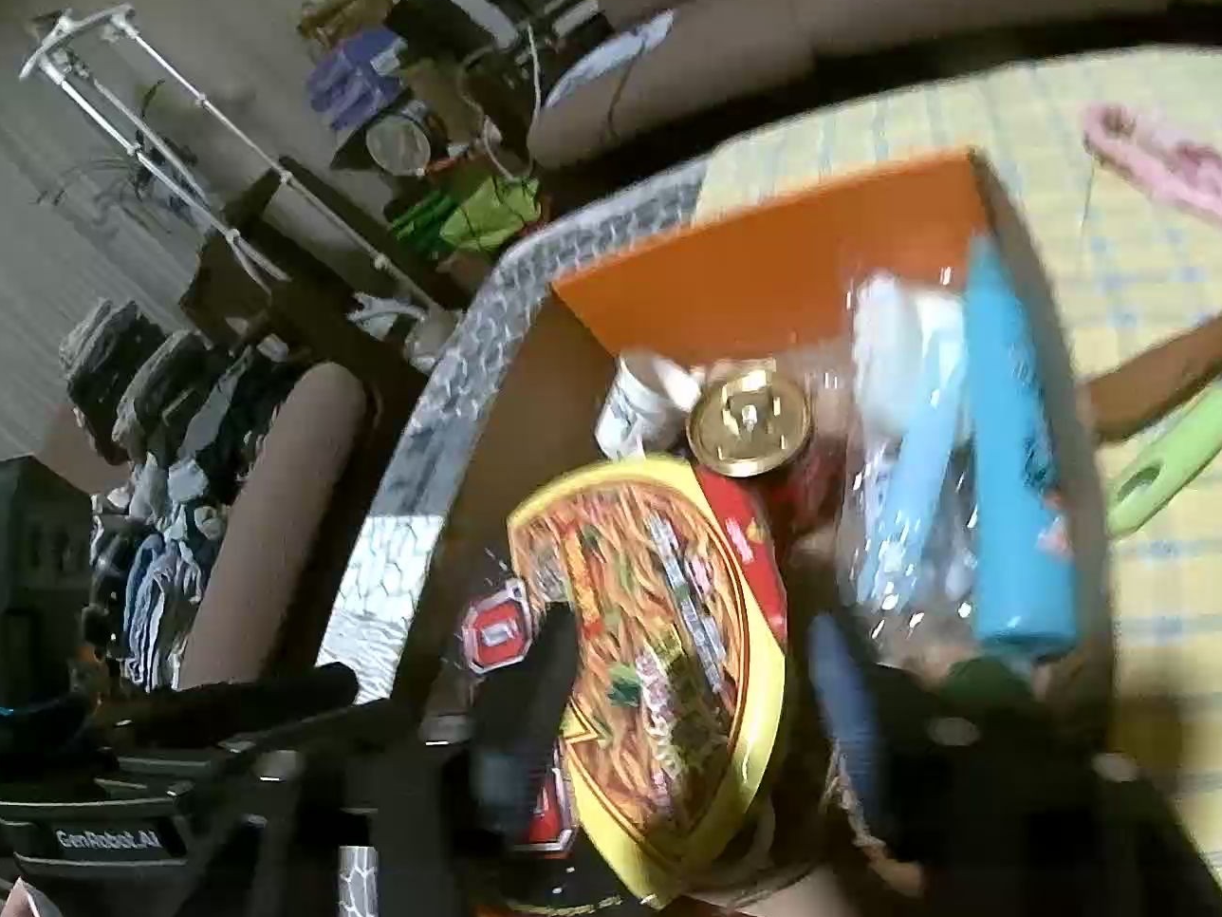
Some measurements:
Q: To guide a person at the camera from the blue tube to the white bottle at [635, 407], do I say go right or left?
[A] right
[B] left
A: B
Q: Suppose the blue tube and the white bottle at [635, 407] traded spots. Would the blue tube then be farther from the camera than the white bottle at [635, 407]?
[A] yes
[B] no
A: A
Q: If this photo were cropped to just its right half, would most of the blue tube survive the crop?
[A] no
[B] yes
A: B
